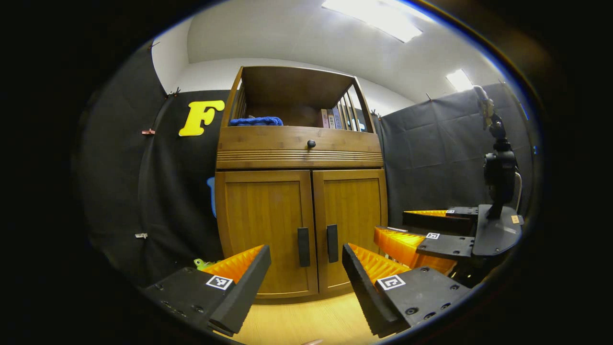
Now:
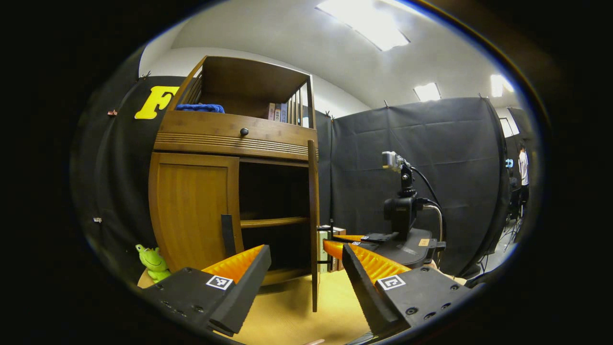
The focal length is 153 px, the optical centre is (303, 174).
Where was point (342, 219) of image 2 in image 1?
[401, 219]
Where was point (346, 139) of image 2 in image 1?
[397, 137]
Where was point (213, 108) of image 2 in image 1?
[271, 120]
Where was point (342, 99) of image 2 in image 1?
[384, 96]
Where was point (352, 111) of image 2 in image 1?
[397, 107]
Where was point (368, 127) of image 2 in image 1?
[417, 123]
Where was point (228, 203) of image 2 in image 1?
[302, 217]
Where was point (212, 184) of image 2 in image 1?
[285, 199]
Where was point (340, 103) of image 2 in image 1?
[382, 100]
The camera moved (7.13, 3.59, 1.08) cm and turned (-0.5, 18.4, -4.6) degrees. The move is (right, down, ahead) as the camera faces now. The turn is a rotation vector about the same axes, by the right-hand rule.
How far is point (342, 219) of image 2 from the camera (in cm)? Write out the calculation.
Same point in image 1: (401, 219)
Lens distortion: too large to triangulate
Depth by eye ≈ 134.2 cm
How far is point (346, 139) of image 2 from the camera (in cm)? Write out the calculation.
Same point in image 1: (397, 137)
Lens distortion: too large to triangulate
Depth by eye ≈ 149.7 cm
